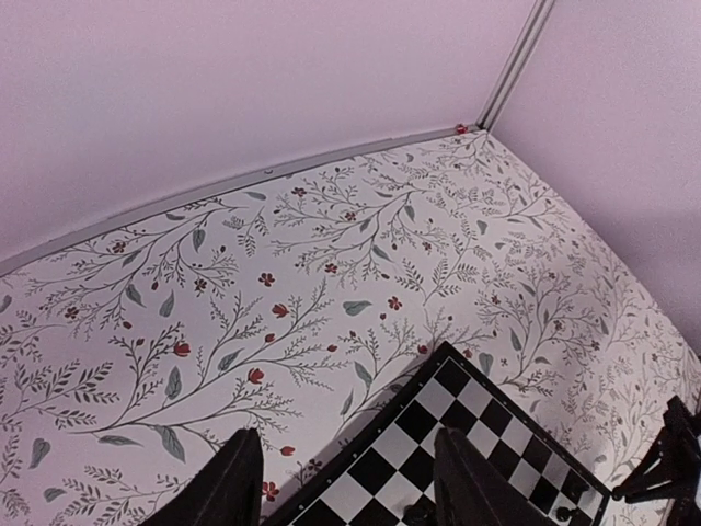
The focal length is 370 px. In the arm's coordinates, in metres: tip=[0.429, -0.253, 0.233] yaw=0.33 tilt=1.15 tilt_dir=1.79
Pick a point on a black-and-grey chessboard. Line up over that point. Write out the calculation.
Black-and-grey chessboard: at (380, 476)
Spot straight below the gripper: (281, 492)
Error right in the picture ≈ 0.081 m
Error up in the picture ≈ 0.015 m
Picture right, in the arm's axes = (cos(yaw), sin(yaw)) = (cos(0.33), sin(0.33)) = (0.946, 0.324)
Picture up, in the arm's axes = (-sin(yaw), cos(yaw)) = (-0.324, 0.946)
Move = error right × picture right + error up × picture up = 0.081 × (0.946, 0.324) + 0.015 × (-0.324, 0.946) = (0.072, 0.040) m
New position = tip + move = (0.429, -0.253) + (0.072, 0.040) = (0.501, -0.213) m
Length of the move = √(0.072² + 0.040²) = 0.082 m
Lined up to begin with (within 0.02 m)? 0.082 ≥ 0.02, so no
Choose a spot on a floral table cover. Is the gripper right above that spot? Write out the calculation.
Floral table cover: at (274, 306)
Spot straight below the gripper: (281, 492)
Error right in the picture ≈ -0.021 m
Error up in the picture ≈ 0.180 m
Picture right, in the arm's axes = (cos(yaw), sin(yaw)) = (cos(0.33), sin(0.33)) = (0.946, 0.324)
Picture up, in the arm's axes = (-sin(yaw), cos(yaw)) = (-0.324, 0.946)
Move = error right × picture right + error up × picture up = -0.021 × (0.946, 0.324) + 0.180 × (-0.324, 0.946) = (-0.078, 0.163) m
New position = tip + move = (0.429, -0.253) + (-0.078, 0.163) = (0.351, -0.090) m
Length of the move = √((-0.078)² + 0.163²) = 0.181 m
Lined up (within 0.02 m)? 0.181 ≥ 0.02, so no
